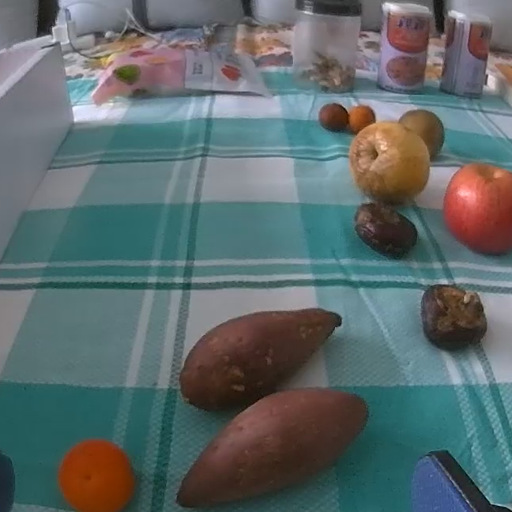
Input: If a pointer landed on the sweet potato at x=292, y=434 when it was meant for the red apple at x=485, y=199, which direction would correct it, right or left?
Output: right
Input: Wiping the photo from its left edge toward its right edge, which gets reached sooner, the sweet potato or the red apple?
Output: the sweet potato
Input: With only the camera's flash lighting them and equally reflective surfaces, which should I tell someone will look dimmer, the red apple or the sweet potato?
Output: the red apple
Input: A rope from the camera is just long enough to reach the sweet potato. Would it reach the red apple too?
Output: no
